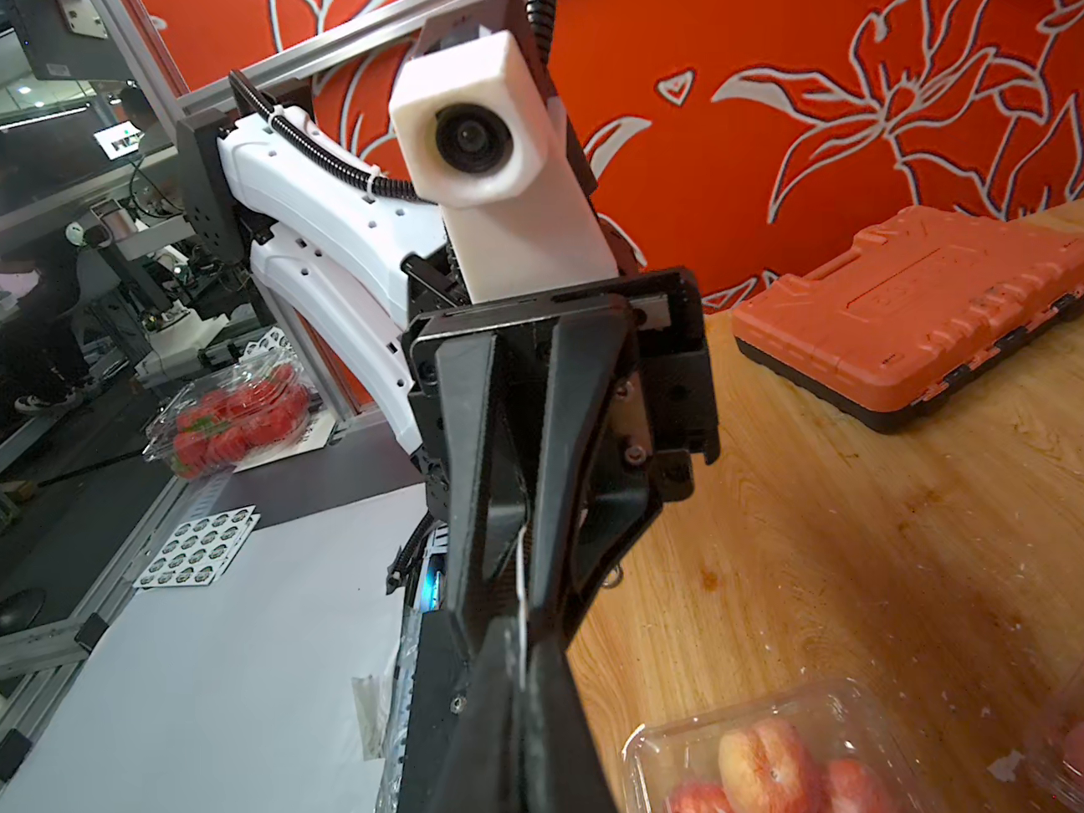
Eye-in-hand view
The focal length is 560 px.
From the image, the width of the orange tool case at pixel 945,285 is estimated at 27.4 centimetres.
